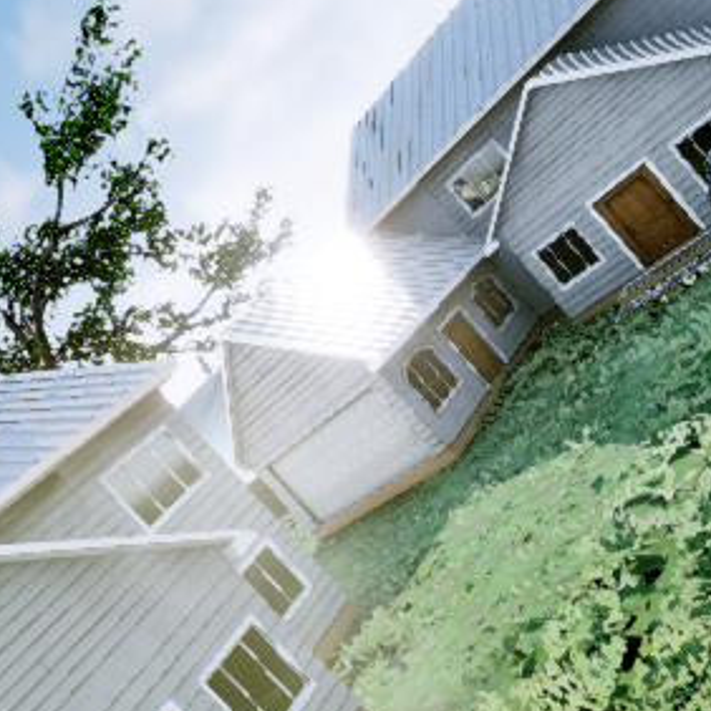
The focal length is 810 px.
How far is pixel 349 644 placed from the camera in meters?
15.0

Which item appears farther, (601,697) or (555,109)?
(555,109)

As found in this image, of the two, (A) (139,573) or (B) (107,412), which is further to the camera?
(B) (107,412)

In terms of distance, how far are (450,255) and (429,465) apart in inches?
289

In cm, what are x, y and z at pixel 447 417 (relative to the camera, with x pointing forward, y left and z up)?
(2165, -230, -173)

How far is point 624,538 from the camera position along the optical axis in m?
11.6

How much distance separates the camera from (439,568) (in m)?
15.2

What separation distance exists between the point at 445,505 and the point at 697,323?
6.13m

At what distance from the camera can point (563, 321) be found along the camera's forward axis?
25.7 meters

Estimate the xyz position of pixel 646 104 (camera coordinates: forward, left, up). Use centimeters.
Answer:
(2079, -641, 547)

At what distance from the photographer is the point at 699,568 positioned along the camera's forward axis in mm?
9941

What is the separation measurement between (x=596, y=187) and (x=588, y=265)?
2.01m

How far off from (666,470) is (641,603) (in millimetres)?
2774

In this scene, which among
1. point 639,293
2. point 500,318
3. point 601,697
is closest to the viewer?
point 601,697

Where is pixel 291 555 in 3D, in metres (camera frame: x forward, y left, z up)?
(15.63, 1.29, -4.01)

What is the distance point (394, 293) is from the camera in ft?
77.9

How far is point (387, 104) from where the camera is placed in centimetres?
3095

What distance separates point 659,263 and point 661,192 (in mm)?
1724

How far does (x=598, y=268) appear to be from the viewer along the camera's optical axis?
2278 cm

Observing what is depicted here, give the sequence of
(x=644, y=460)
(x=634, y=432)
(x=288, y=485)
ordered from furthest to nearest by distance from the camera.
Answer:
(x=288, y=485) > (x=634, y=432) > (x=644, y=460)

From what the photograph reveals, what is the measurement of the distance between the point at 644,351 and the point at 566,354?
4092 mm

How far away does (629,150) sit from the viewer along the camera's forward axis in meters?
21.3
